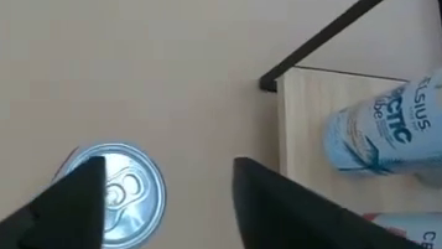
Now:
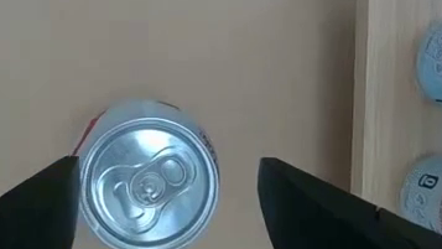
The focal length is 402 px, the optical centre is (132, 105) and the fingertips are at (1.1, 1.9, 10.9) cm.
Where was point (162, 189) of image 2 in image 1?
[122, 198]
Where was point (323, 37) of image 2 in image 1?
[255, 127]
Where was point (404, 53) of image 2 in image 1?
[313, 136]
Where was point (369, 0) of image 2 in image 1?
[285, 94]
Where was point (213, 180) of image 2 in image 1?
[160, 194]
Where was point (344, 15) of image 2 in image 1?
[270, 110]
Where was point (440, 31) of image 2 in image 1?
[335, 117]
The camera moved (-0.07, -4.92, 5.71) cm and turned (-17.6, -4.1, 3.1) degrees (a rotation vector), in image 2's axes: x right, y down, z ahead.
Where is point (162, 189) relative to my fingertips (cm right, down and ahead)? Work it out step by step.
Match in image 1: (122, 198)
Lens distortion: small
Without the rotation = (122, 198) rotated by (17.6, 4.1, -3.1) degrees = (153, 72)
Parallax in y = 72 - 189 = -117 px
Pixels from centre = 72 - 105 = -33 px
Depth = (focal length * move down - pixels from centre * move ahead) / parallax = (402 * (-4.92) - (-33) * 5.71) / (-117) = (-1977.84 - (-188.43)) / (-117) = -1789.41 / (-117) = 15.3 cm
Right of the camera = (x - centre x) * depth / focal length = (162 - 132) * 15.3 / 402 = 1.1 cm
Down from the camera = (y - centre y) * depth / focal length = (189 - 105) * 15.3 / 402 = 3.2 cm
Offset = (right, down, depth) - fingertips = (1.1, 3.2, 15.3) - (1.1, 1.9, 10.9) = (0.0, 1.3, 4.4) cm
Between the fingers? no
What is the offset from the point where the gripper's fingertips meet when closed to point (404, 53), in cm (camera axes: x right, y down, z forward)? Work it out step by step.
Match in image 1: (313, 136)
Lens distortion: small
Without the rotation = (313, 136) rotated by (17.6, 4.1, -3.1) degrees = (353, -2)
Parallax in y = -2 - 53 = -55 px
Pixels from centre = -2 - 105 = -107 px
Depth = (focal length * move down - pixels from centre * move ahead) / parallax = (402 * (-4.92) - (-107) * 5.71) / (-55) = (-1977.84 - (-610.97)) / (-55) = -1366.87 / (-55) = 24.9 cm
Right of the camera ≈ 17.0 cm
Down from the camera ≈ -3.2 cm
Offset = (right, down, depth) - fingertips = (17.0, -3.2, 24.9) - (1.1, 1.9, 10.9) = (15.9, -5.1, 14.0) cm
Between the fingers? no
